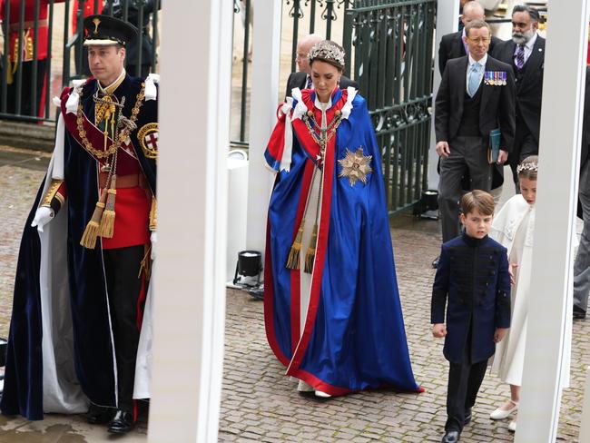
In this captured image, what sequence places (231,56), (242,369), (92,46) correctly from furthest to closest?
(242,369), (92,46), (231,56)

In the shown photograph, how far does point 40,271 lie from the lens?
6227 mm

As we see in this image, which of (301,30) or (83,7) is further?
(301,30)

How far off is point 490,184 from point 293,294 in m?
2.94

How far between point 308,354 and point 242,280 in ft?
6.27

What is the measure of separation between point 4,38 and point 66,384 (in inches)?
267

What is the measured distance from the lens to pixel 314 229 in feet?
22.8

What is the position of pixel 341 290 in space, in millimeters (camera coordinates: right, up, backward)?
(246, -366, -6828)

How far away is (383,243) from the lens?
22.5 feet

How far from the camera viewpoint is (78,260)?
20.4 feet

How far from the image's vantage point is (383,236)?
6.86 metres

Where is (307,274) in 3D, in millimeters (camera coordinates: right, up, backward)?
(66, -286, -6969)

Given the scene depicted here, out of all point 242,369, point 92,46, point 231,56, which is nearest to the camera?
point 231,56

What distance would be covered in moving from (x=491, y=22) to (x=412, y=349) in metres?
7.52

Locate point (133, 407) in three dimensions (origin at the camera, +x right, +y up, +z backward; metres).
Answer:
(-0.77, -0.89, -6.23)

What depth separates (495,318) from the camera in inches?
234

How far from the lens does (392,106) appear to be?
10656 millimetres

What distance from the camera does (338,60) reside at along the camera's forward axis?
266 inches

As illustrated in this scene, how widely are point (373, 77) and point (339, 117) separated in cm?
346

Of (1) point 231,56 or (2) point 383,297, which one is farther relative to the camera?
(2) point 383,297

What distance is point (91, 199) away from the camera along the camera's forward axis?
6176 millimetres

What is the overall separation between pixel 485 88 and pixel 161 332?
6.20 metres

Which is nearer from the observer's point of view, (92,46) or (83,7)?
(92,46)
